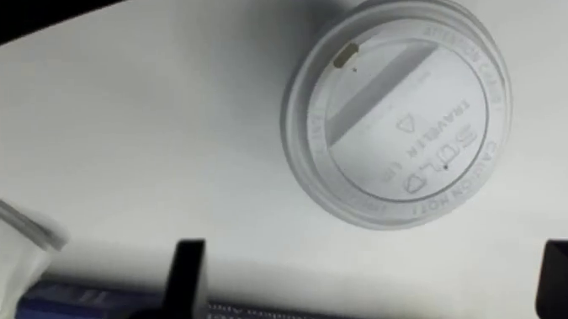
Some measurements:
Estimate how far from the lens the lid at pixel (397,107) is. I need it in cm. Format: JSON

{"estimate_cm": 22.3}

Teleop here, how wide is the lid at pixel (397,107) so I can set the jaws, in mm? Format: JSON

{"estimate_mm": 85}

